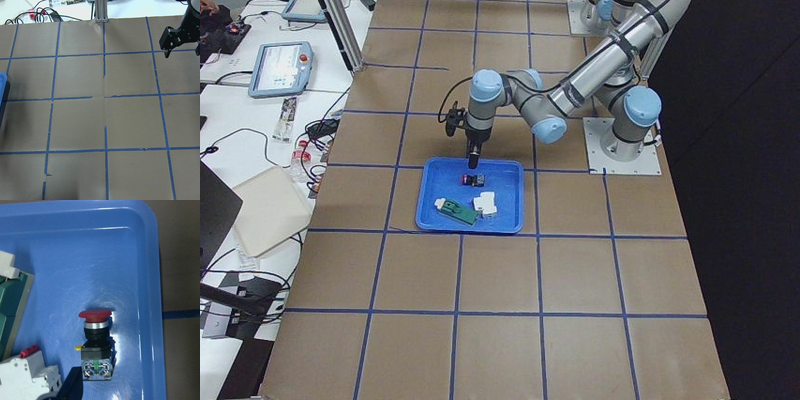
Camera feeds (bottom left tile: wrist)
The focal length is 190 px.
- State whether the button at x=95, y=342 appears left or right of the gripper.
- Left
- how far ahead along the gripper direction is the button at x=95, y=342
- Approx. 5.0 cm
- Move the end effector until it points at the blue tray at x=155, y=283 — how far in each direction, sideways and vertical?
- 2.0 cm right / 7.1 cm up
- Which side would I find the white-and-red block at x=24, y=375 on relative to my fingers, left or right?
- Left
- how far till the fingertips are even with the blue tray at x=155, y=283
- Approx. 5.4 cm
- Approach-axis distance from fingertips to the white-and-red block at x=24, y=375, please.
- Approx. 3.9 cm
